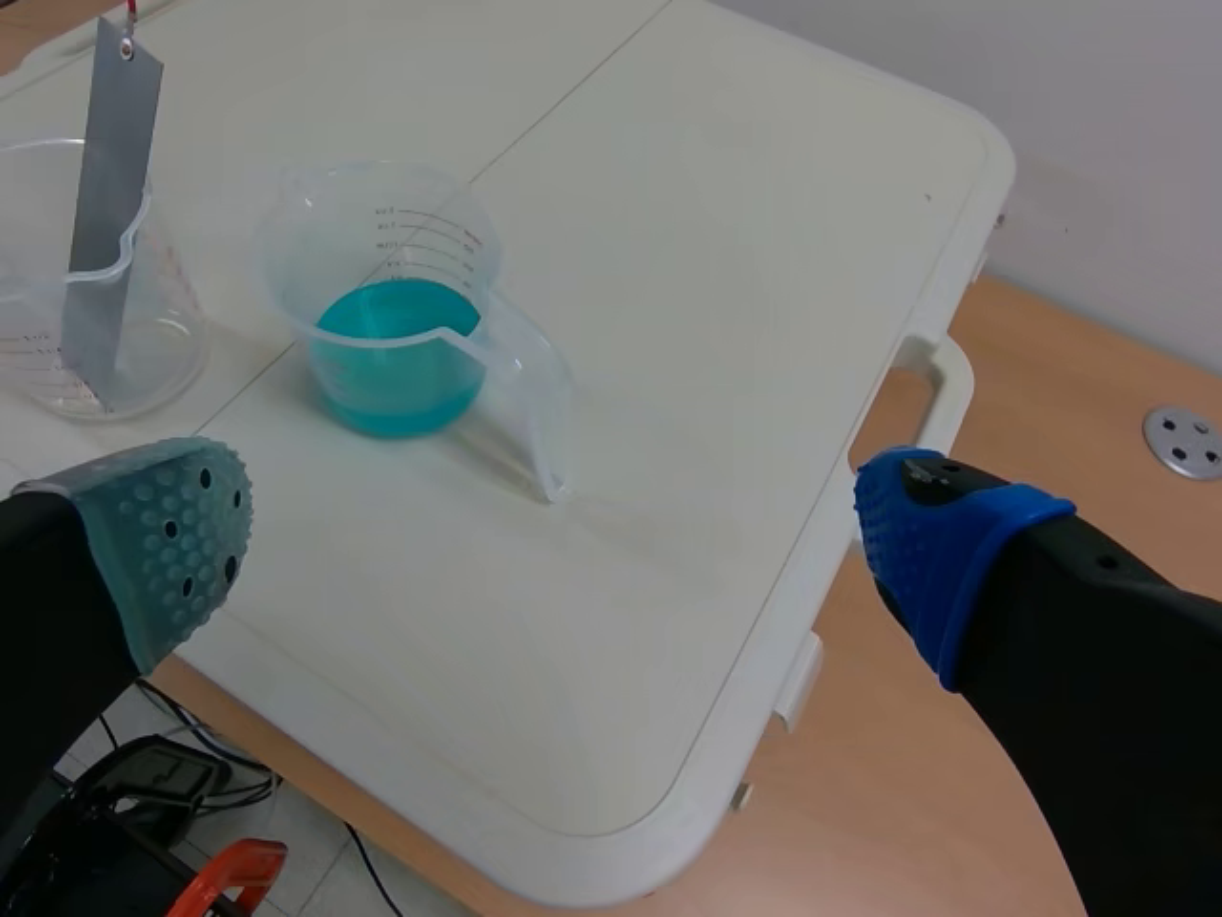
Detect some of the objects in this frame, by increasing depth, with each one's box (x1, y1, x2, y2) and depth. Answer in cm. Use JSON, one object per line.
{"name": "clear plastic beaker", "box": [0, 139, 206, 418], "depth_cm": 31.0}
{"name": "clear plastic beaker", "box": [256, 162, 571, 501], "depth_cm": 34.4}

